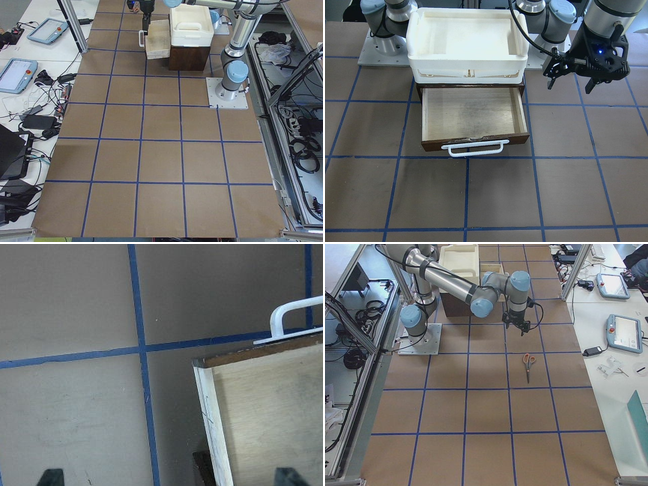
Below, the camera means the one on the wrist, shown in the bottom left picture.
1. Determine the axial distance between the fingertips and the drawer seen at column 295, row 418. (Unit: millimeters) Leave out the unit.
235
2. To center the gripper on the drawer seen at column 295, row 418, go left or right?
right
